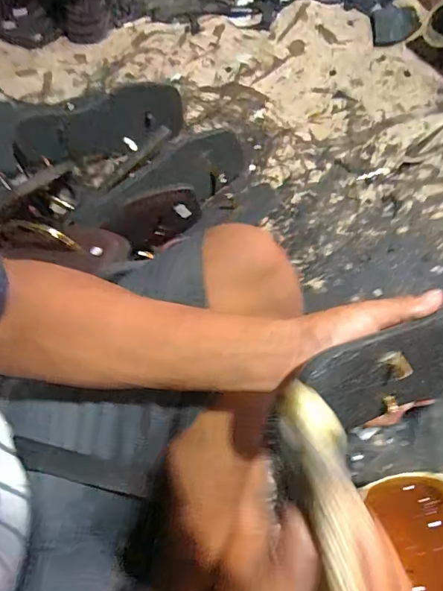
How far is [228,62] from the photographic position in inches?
34.22

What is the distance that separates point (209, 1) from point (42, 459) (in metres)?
0.949

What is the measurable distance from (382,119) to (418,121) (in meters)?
0.061

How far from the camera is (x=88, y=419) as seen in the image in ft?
1.359

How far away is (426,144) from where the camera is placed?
2.374 feet

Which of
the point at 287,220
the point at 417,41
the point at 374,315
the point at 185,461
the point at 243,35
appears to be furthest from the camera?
the point at 243,35

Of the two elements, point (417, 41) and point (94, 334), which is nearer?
point (94, 334)

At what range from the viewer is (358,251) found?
0.654 metres

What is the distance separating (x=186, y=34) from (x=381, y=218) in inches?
20.54

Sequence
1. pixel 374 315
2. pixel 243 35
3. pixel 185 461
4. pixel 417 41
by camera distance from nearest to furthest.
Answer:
pixel 374 315 → pixel 185 461 → pixel 417 41 → pixel 243 35

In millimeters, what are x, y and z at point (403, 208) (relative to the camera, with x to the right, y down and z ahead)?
(295, -134, 679)

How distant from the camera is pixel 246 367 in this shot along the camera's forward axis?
12.80 inches

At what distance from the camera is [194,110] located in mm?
833

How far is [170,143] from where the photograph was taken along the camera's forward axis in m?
0.713

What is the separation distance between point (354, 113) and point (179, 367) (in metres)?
0.645

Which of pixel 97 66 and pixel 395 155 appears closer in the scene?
pixel 395 155

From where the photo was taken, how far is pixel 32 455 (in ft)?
1.334

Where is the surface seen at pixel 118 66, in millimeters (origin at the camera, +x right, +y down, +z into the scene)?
(-166, -398, 904)

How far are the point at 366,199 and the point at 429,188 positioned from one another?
106mm

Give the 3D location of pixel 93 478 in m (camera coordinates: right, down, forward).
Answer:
(-0.110, 0.169, 0.406)

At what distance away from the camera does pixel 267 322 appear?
333 mm

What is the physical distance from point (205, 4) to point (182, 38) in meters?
0.148

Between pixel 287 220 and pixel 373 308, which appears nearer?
pixel 373 308
